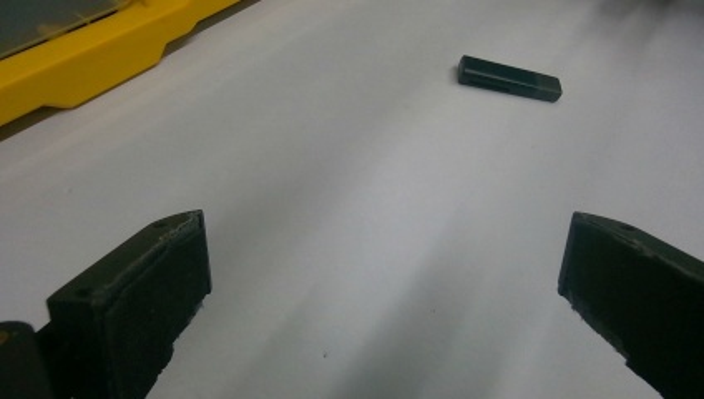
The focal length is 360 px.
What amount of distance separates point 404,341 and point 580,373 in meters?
0.07

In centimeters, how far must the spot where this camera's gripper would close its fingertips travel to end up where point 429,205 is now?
5.8

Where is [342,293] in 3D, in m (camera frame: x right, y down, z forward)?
(-0.003, 0.036, 0.137)

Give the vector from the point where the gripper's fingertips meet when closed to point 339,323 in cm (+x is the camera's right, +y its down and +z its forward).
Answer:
(-1.5, 3.9, 1.9)

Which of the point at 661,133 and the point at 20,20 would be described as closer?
the point at 20,20

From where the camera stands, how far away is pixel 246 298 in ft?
0.43

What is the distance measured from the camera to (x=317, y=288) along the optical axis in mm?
137

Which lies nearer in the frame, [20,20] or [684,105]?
[20,20]

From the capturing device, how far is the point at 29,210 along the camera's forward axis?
142 mm

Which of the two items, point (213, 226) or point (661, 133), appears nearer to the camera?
point (213, 226)

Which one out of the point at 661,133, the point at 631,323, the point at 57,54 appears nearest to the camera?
the point at 631,323

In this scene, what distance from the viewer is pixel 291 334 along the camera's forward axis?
127 millimetres

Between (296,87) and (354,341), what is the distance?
137mm

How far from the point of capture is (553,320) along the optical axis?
0.14 meters

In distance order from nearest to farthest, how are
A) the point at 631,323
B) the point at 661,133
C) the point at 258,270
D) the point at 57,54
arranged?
the point at 631,323 < the point at 258,270 < the point at 57,54 < the point at 661,133

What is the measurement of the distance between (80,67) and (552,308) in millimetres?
232

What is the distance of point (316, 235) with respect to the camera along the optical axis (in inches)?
5.90

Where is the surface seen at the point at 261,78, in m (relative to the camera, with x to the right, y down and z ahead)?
(-0.049, -0.067, 0.200)

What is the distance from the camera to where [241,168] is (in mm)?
165

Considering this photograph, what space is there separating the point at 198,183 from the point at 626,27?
0.33 meters

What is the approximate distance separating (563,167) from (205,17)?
0.21m

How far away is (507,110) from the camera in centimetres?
20.6

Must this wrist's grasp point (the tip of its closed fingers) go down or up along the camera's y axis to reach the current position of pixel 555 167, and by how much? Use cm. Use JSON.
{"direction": "up", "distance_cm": 2.3}

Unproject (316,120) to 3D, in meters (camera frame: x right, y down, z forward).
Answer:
(-0.018, -0.041, 0.186)

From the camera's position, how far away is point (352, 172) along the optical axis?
6.71 inches

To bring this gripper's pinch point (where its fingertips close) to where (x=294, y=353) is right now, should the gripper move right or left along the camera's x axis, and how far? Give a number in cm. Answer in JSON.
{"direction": "left", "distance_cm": 3.0}

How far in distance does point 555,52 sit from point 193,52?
0.24 m
